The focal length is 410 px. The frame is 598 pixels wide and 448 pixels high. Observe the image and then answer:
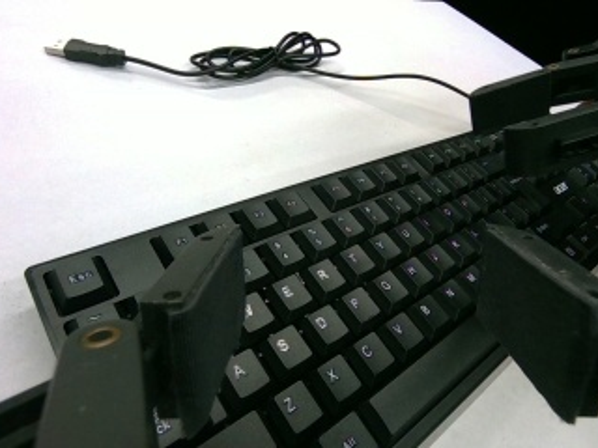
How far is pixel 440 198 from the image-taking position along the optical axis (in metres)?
0.234

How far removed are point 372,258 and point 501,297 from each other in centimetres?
10.8

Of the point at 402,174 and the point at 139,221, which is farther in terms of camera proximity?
the point at 402,174

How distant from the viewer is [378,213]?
0.211m

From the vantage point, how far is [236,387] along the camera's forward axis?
13.8 cm

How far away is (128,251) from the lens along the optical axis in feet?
0.542

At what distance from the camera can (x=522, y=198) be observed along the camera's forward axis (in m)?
0.260

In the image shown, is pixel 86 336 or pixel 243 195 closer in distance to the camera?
pixel 86 336

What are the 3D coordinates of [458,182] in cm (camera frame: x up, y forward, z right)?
(2.7, 24.9, 10.1)

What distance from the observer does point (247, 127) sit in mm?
271

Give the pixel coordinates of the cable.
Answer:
[260, 55]

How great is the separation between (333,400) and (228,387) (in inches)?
1.46

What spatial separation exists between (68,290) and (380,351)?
117 mm

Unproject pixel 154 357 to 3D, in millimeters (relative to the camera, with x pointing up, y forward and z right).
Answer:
(-23, 70, -24)

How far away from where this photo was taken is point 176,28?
33.7 cm

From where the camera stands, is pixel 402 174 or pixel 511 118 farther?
pixel 402 174

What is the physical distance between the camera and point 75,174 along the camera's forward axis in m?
0.211

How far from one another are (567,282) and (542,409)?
0.499 feet
